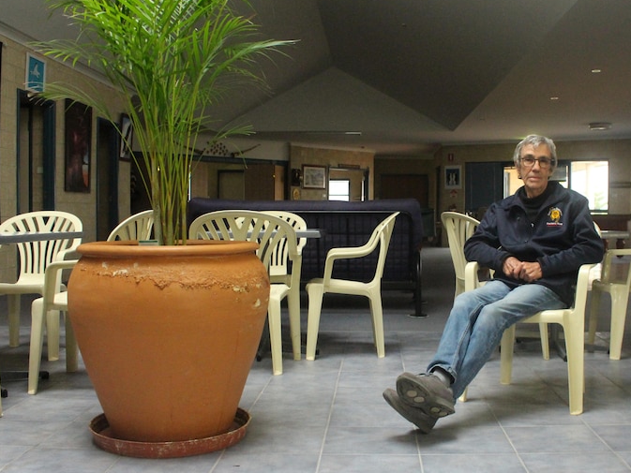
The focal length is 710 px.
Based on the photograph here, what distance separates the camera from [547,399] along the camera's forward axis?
2.85 m

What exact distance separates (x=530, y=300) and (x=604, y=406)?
0.53 meters

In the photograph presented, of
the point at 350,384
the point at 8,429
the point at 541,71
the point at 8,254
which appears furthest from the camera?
the point at 541,71

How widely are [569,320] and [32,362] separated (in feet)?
7.12

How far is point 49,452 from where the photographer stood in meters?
2.24

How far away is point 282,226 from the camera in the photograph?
10.1 feet

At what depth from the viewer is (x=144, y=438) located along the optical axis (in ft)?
7.26

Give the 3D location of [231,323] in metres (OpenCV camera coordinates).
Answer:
(-0.25, 0.26, 2.16)

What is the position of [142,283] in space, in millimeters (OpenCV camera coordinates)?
(-500, 136, 2079)

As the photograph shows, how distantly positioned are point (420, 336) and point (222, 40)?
8.32 ft

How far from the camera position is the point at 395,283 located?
6.13 metres

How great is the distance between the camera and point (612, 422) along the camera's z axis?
2514 millimetres

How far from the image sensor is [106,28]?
2.21m

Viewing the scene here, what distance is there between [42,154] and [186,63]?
5930 millimetres

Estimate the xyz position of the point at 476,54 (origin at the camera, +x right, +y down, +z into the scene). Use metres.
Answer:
(1.92, -2.16, 8.37)

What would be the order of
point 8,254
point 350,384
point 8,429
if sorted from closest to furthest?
point 8,429 → point 350,384 → point 8,254

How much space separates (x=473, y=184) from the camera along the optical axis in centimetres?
1620

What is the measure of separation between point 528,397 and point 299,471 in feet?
4.02

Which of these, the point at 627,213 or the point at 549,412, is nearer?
the point at 549,412

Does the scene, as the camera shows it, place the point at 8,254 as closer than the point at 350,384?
No

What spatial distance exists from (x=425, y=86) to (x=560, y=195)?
29.6 ft

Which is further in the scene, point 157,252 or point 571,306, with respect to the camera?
point 571,306

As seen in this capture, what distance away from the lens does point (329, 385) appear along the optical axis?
122 inches
